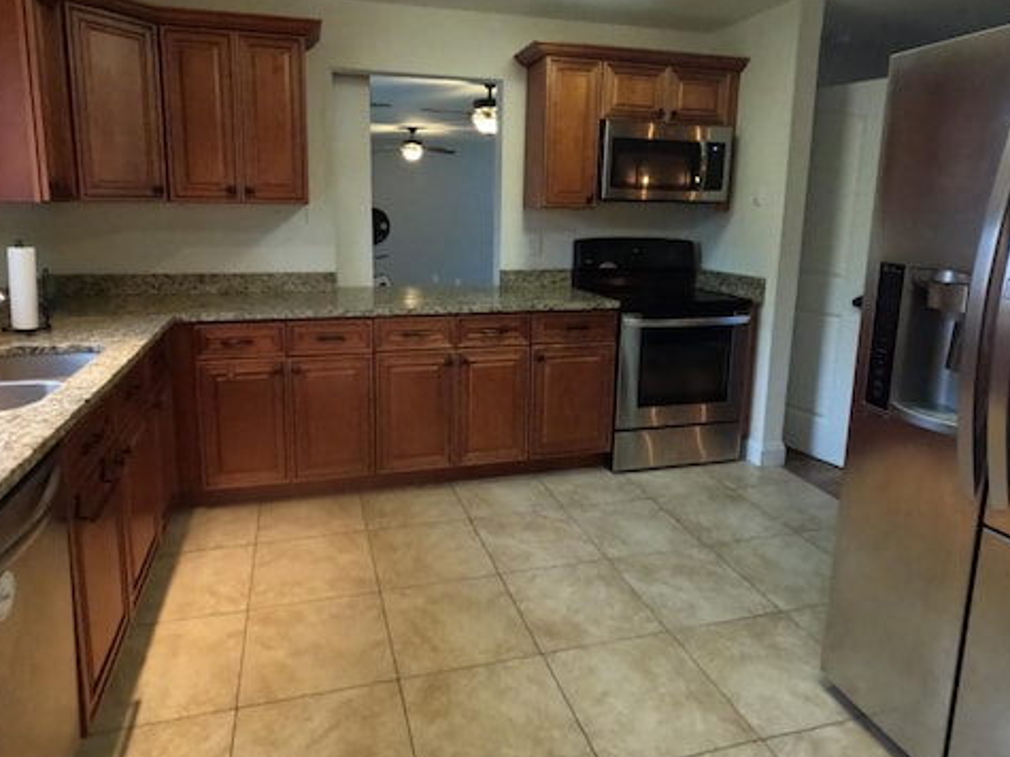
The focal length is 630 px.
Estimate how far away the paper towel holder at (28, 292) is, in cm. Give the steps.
Opposite edges: (24, 243), (29, 333)
Actual span: about 32.7 cm
Span in pixels = sqrt((29 - 24)^2 + (333 - 243)^2) = 90 px
Distance = focal length * actual span / span in pixels = 630 * 32.7 / 90 = 228.9 cm
